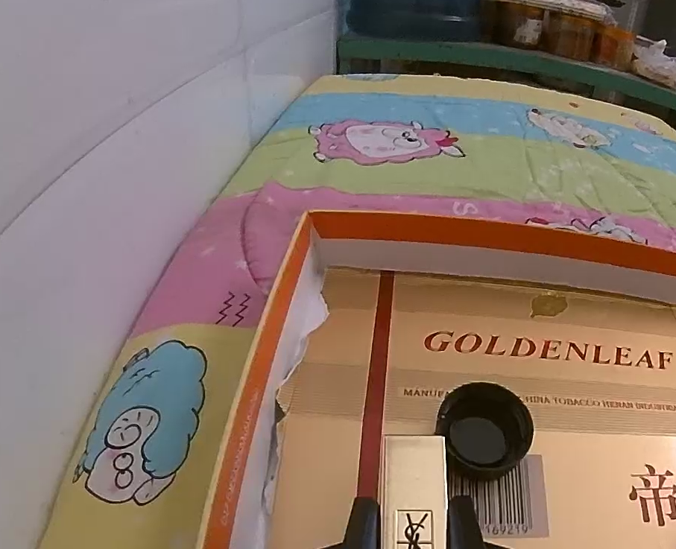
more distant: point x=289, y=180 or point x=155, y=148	point x=289, y=180
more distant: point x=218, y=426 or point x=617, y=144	point x=617, y=144
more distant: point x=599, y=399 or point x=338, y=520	point x=599, y=399
